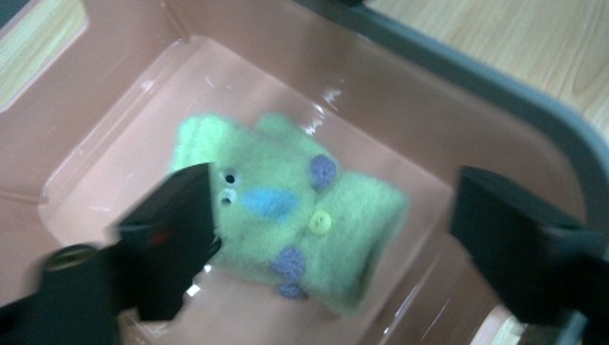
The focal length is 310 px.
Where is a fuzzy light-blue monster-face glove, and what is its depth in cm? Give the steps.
Location: (309, 217)
Edges: (175, 149), (378, 259)
Size in pixels = sqrt((378 - 175)^2 + (259 - 149)^2) = 231 px
Real size: about 10.5 cm
Distance = focal length * real size / size in pixels = 310 * 10.5 / 231 = 14.1 cm
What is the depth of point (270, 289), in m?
0.173
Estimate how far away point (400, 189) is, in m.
0.179
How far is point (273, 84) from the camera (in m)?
0.211
